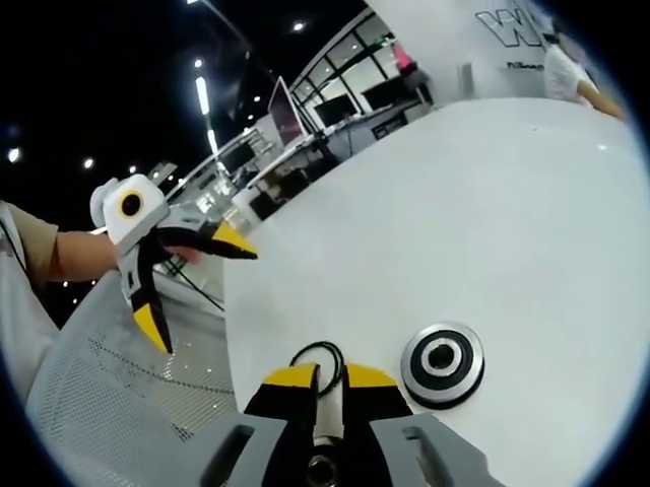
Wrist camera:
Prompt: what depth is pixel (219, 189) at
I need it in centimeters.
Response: 372.9

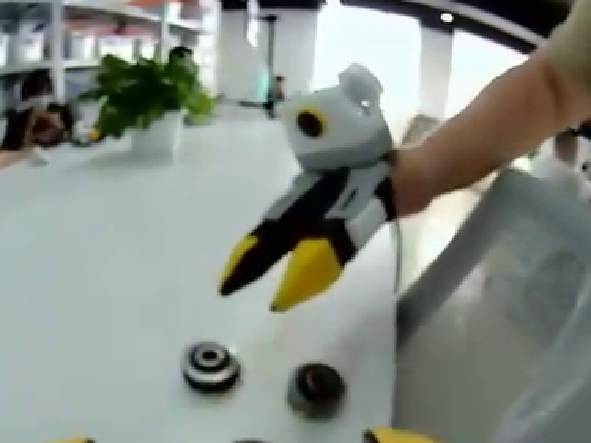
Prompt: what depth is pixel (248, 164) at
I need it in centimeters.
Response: 82.7

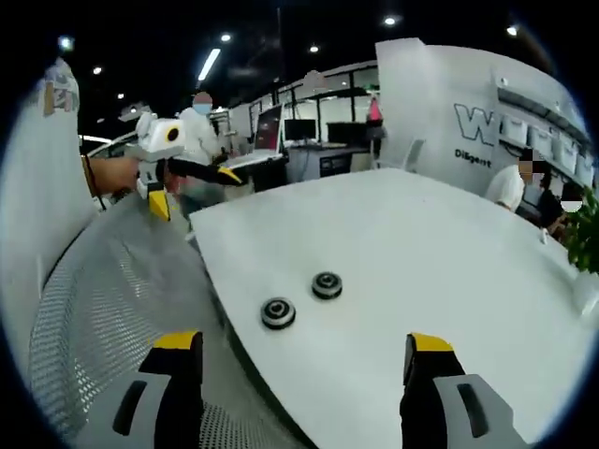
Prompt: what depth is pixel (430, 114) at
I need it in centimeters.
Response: 139.3

